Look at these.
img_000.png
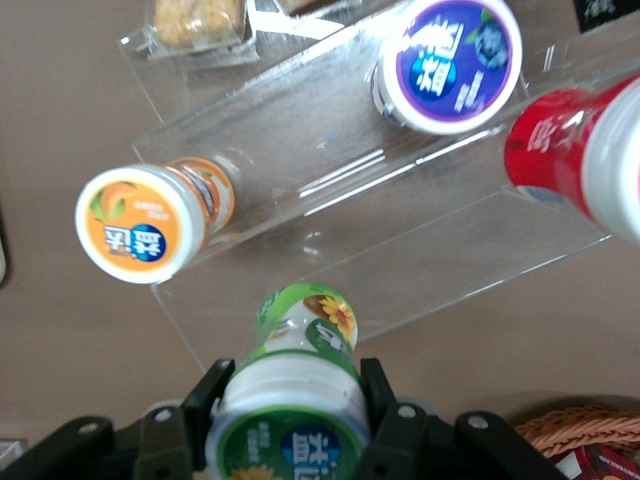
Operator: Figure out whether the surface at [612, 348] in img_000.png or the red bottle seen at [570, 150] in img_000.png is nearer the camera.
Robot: The red bottle seen at [570, 150] in img_000.png.
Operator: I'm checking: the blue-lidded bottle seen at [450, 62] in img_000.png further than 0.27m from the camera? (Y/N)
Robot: N.
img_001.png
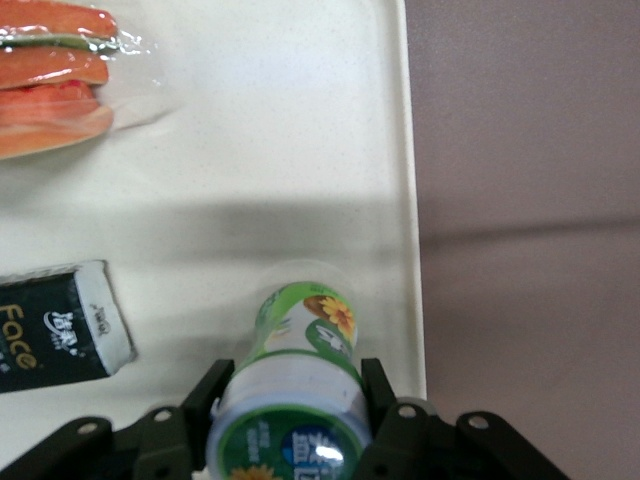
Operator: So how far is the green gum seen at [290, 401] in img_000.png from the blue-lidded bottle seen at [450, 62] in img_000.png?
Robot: 0.135m.
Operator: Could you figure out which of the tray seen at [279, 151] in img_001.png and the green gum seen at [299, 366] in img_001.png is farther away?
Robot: The tray.
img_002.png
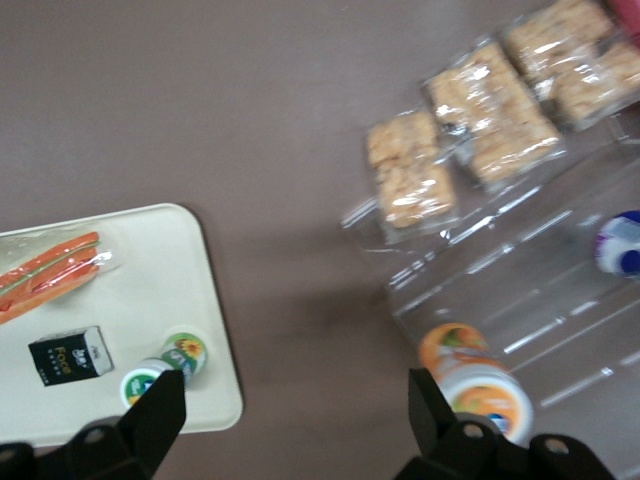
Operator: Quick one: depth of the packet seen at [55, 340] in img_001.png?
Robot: 0.171m.
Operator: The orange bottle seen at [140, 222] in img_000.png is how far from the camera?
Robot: 0.172m.
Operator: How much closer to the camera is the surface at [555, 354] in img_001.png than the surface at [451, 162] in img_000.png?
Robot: 0.121m.
